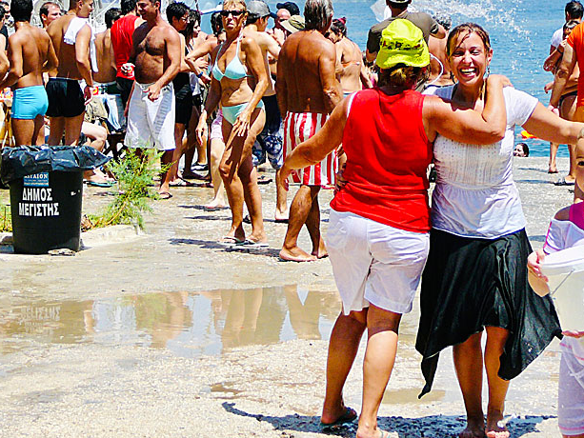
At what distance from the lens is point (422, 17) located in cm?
1410

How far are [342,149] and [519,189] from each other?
1207cm

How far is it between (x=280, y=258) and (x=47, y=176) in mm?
1835

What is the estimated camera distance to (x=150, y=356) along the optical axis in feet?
31.6

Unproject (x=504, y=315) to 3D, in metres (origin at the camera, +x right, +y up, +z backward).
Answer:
(0.82, -0.37, -7.19)

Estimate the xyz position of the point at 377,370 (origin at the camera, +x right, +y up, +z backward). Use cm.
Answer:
(34, -60, -734)

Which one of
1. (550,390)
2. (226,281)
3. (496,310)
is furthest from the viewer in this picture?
(226,281)

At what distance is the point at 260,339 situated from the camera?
1033 cm

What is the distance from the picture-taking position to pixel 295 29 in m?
20.6

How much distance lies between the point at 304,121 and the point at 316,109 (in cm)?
15

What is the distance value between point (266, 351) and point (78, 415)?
204 centimetres

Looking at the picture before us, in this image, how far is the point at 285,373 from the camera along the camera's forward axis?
30.1ft

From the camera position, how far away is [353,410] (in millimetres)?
7911

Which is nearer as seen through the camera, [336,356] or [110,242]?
[336,356]

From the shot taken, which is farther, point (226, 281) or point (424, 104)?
point (226, 281)

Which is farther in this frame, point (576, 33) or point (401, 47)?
point (576, 33)

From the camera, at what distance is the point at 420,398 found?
27.5 feet

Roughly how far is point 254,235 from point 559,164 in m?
8.77

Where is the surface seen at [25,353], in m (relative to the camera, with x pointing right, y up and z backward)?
(-1.37, -0.69, -9.67)

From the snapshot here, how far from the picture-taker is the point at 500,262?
722 centimetres

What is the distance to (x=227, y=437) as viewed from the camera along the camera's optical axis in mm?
7499

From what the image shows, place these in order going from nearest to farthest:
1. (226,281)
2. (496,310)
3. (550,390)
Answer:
(496,310), (550,390), (226,281)

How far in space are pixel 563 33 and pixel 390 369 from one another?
13.3m
